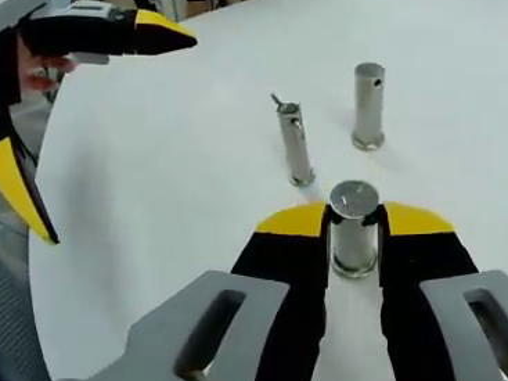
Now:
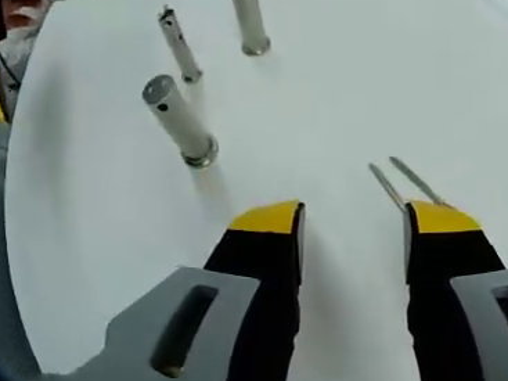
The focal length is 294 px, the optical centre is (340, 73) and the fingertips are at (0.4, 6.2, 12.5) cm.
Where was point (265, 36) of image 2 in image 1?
[380, 131]
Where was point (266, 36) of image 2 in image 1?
[381, 131]
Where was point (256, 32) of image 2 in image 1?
[374, 126]
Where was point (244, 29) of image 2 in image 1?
[360, 121]
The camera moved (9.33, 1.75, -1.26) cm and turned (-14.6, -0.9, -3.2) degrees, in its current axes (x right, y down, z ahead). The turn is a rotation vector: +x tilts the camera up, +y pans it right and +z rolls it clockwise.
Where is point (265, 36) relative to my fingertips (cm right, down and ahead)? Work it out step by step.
Match in image 1: (380, 131)
Lens distortion: small
With the camera's turn undone = (380, 131) rotated by (14.6, 0.9, 3.2) degrees = (383, 58)
Disparity in x = 383 − 265 = 118 px
Pixels from centre = 383 − 340 = 43 px
Depth = (focal length × move right − pixels from centre × move ahead) ÷ disparity = (294 × 9.33 − 43 × (-1.26)) ÷ 118 = (2743.02 − (-54.18)) ÷ 118 = 2797.2 ÷ 118 = 23.7 cm
Right of the camera ≈ -6.2 cm
Down from the camera ≈ -3.1 cm
Offset = (right, down, depth) − fingertips = (-6.2, -3.1, 23.7) − (0.4, 6.2, 12.5) = (-6.6, -9.3, 11.2) cm
Would the fingertips close on that exact spot? no
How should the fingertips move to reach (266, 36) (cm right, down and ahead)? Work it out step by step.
Match in image 1: (381, 131)
Lens distortion: small
With the camera's turn undone = (381, 131) rotated by (14.6, 0.9, 3.2) degrees = (384, 58)
Disparity in x = 384 − 266 = 118 px
Pixels from centre = 384 − 340 = 44 px
Depth = (focal length × move right − pixels from centre × move ahead) ÷ disparity = (294 × 9.33 − 44 × (-1.26)) ÷ 118 = (2743.02 − (-55.44)) ÷ 118 = 2798.46 ÷ 118 = 23.7 cm
Right of the camera ≈ -6.1 cm
Down from the camera ≈ -3.1 cm
Offset = (right, down, depth) − fingertips = (-6.1, -3.1, 23.7) − (0.4, 6.2, 12.5) = (-6.5, -9.3, 11.2) cm
Would the fingertips close on that exact spot? no
